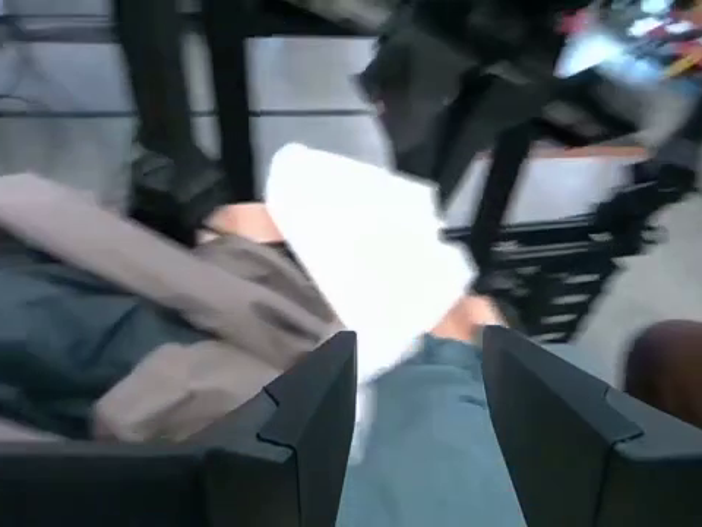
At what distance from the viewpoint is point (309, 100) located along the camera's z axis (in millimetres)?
2644

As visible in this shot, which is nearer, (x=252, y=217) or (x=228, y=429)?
(x=228, y=429)

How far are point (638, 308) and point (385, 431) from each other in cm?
165.7

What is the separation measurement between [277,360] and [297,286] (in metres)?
0.092

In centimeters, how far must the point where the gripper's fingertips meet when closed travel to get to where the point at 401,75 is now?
14.1

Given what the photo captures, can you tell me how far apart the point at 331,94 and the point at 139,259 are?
8.279 feet

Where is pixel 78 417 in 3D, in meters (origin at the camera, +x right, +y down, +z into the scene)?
(-0.183, 0.104, 0.327)

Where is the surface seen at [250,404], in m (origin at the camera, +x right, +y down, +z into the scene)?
(-0.014, 0.020, 0.068)

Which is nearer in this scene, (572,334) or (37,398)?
(37,398)

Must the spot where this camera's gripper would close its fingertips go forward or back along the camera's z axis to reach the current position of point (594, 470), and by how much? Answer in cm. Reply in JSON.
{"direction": "back", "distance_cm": 4.7}

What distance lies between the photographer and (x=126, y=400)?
32.9cm

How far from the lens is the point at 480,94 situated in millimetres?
210

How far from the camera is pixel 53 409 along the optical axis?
0.321m

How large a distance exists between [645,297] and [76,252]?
186.6 cm

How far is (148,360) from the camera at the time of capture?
0.344m

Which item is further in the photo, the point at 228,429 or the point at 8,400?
the point at 8,400

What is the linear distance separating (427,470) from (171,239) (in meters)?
0.303

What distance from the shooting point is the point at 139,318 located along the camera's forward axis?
362 millimetres

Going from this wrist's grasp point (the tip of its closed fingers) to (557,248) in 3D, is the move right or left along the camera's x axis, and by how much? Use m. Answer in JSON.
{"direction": "right", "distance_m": 0.277}

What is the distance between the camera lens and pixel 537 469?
7.8cm

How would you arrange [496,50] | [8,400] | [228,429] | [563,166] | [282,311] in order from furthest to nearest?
[563,166] > [282,311] > [8,400] > [496,50] > [228,429]

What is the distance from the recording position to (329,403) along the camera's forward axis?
0.232 feet

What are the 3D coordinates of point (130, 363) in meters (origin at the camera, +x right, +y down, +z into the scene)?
(-0.157, 0.072, 0.346)

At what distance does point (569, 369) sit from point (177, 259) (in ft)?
1.198

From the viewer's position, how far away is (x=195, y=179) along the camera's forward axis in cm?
44.4

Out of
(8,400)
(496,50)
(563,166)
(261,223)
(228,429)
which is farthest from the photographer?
(563,166)

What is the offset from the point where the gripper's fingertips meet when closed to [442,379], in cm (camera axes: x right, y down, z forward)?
(5.9, 7.6, 27.8)
